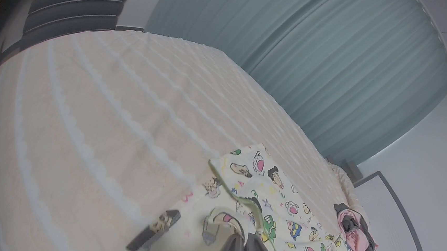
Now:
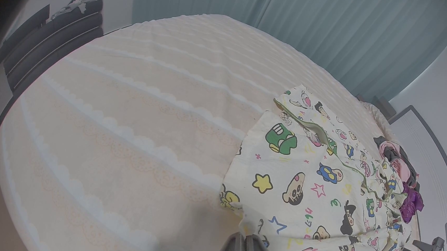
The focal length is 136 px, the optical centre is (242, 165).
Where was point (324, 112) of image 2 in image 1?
[277, 180]
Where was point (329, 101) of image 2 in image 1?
[291, 164]
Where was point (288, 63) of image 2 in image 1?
[259, 115]
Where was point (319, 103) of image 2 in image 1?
[275, 168]
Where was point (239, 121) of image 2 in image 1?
[137, 188]
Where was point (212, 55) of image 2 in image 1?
[166, 90]
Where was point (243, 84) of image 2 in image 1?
[178, 134]
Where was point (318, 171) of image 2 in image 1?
out of view
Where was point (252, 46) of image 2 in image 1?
[227, 89]
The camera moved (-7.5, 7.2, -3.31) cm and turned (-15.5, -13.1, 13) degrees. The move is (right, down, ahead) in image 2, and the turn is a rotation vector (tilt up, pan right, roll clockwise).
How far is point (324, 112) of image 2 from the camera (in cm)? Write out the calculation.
In image 1: (277, 180)
Lens distortion: too large to triangulate
Depth by eye ≈ 33.7 cm
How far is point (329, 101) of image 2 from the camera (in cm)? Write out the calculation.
In image 1: (291, 164)
Lens distortion: too large to triangulate
Depth by eye ≈ 43.7 cm
